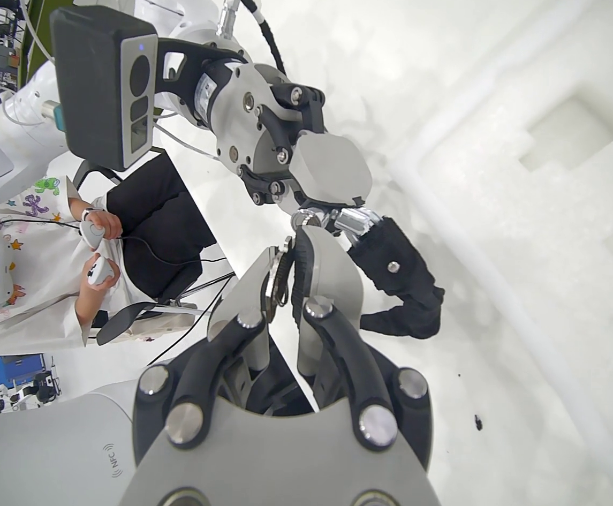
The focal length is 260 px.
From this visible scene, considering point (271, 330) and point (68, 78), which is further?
point (271, 330)

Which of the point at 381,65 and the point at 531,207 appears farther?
the point at 381,65

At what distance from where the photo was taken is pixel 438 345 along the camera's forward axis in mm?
254

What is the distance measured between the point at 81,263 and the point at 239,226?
0.579 metres

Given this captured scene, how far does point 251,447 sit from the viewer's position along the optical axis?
55 millimetres

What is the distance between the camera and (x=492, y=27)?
0.196 meters

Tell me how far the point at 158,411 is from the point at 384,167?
26.6 cm

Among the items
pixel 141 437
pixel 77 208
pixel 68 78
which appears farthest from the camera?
pixel 77 208

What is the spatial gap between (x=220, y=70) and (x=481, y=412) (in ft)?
1.183

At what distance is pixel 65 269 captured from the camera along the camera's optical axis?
0.634 metres

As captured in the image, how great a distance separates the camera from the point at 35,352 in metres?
0.655

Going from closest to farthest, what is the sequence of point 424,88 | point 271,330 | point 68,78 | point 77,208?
1. point 68,78
2. point 424,88
3. point 271,330
4. point 77,208

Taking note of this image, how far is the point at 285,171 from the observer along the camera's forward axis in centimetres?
17.4

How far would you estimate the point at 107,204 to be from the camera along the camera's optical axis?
0.724 m

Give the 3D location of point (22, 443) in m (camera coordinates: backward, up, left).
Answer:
(-0.229, -0.208, 0.307)

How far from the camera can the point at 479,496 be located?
0.242 m

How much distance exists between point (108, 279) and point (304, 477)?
812mm

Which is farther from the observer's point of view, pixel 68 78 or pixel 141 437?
pixel 68 78

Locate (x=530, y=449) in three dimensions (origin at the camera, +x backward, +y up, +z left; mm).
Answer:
(-216, -174, -199)

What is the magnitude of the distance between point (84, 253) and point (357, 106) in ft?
2.598

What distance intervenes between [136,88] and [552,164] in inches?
10.10

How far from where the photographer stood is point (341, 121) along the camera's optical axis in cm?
28.2

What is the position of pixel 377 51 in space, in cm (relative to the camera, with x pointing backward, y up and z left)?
(-25.0, 20.6, -7.2)
